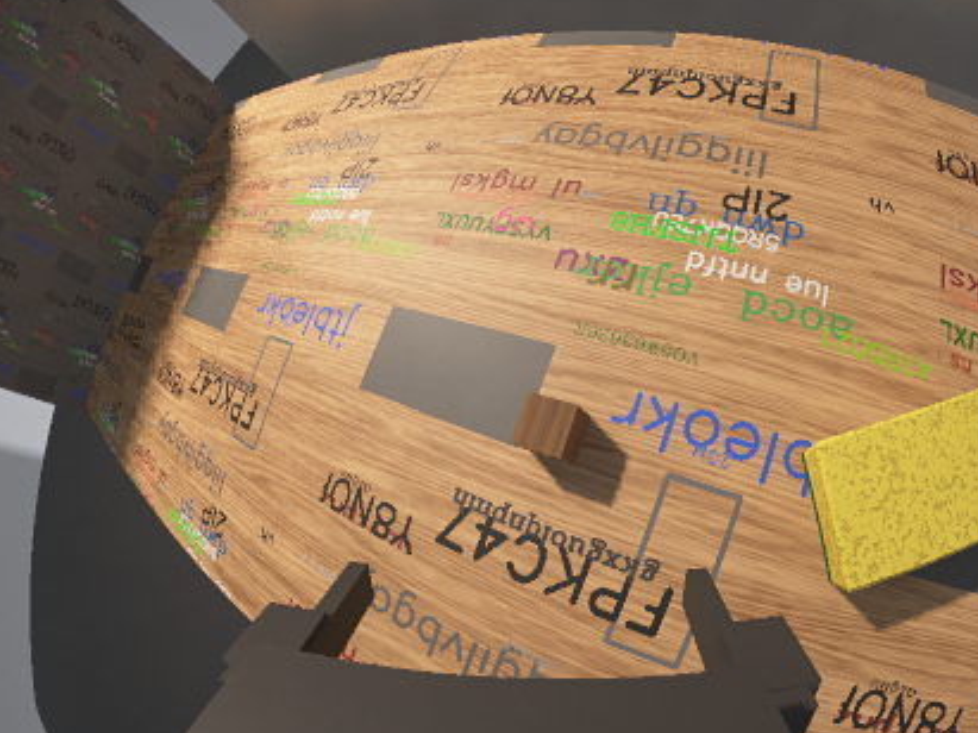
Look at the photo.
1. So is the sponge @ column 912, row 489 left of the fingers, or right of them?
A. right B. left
A
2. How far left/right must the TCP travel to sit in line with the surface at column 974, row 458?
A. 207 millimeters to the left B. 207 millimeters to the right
B
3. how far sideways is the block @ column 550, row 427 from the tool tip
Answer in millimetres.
4 millimeters to the right.
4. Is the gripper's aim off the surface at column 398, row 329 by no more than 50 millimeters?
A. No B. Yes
A
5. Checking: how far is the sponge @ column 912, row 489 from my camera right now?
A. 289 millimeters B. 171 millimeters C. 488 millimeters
B
